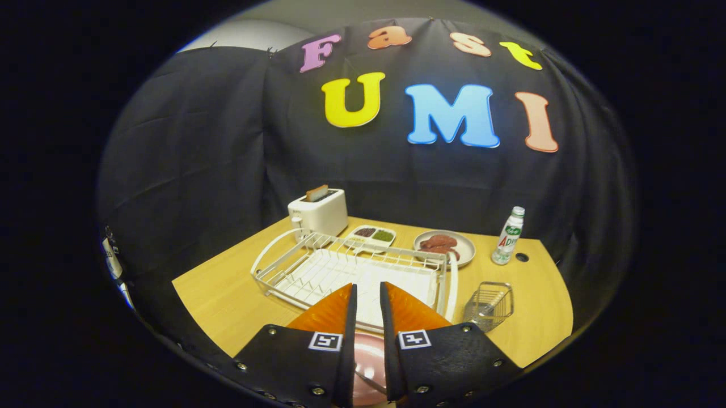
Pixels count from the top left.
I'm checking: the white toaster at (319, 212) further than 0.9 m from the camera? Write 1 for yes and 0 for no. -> 0
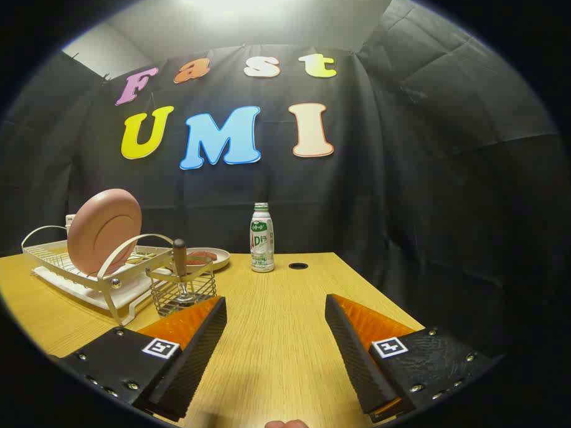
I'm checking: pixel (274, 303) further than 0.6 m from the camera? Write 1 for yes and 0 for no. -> 0
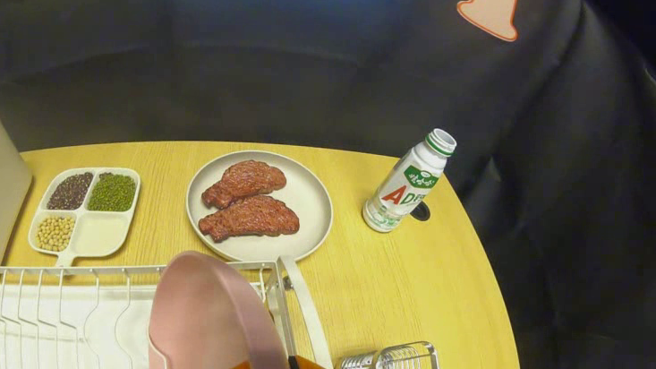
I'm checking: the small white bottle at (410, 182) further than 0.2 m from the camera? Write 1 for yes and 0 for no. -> 1
